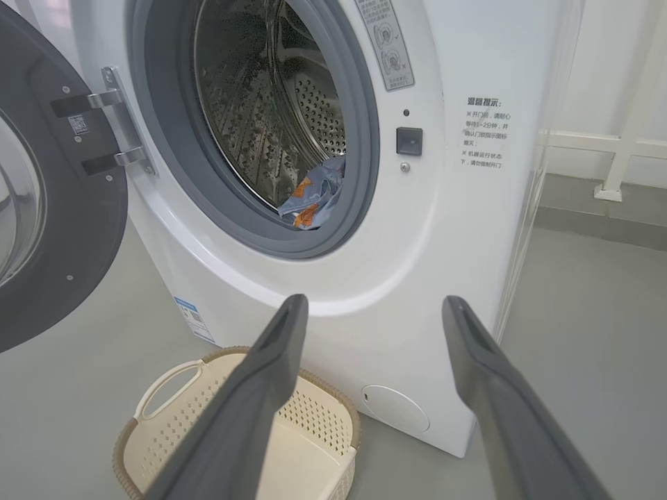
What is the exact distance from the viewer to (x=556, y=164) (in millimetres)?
1057

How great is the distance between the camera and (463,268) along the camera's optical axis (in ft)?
0.971

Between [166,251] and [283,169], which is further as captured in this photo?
[283,169]

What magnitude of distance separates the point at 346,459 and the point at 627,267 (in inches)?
34.40

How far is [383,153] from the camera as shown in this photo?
30.7cm

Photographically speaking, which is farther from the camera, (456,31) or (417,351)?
(417,351)

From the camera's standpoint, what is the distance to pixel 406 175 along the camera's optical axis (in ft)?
0.996

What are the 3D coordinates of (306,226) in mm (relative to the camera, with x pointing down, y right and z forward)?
(-33, -39, 488)

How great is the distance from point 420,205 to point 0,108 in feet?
1.535

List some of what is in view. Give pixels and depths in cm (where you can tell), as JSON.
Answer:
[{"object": "cream basket", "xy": [170, 435]}, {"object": "washing machine", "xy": [408, 263], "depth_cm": 33.4}]

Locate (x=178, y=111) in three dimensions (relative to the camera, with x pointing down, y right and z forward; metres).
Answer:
(-0.183, -0.205, 0.485)

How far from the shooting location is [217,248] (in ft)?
1.778

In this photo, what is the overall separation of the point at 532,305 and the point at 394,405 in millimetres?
461

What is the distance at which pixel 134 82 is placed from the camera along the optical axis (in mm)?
443

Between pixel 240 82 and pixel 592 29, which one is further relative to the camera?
pixel 592 29

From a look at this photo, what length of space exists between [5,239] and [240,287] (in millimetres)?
284

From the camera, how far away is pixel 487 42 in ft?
0.684

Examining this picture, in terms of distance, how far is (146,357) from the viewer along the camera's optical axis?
0.752 metres
